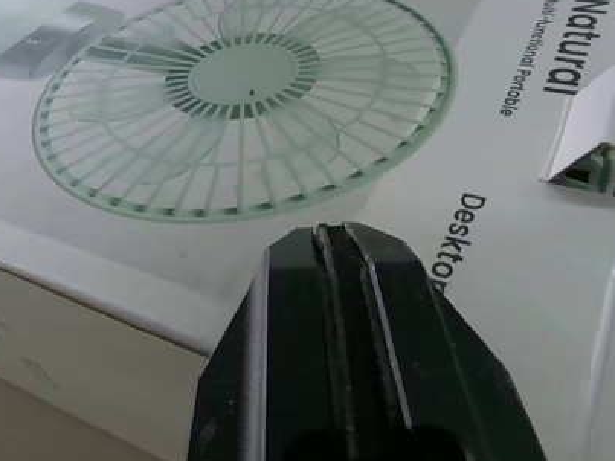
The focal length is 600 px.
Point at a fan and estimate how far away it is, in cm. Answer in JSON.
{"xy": [247, 101], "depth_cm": 14.6}
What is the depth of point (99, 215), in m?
0.122
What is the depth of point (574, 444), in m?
0.081
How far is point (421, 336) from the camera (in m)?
0.068
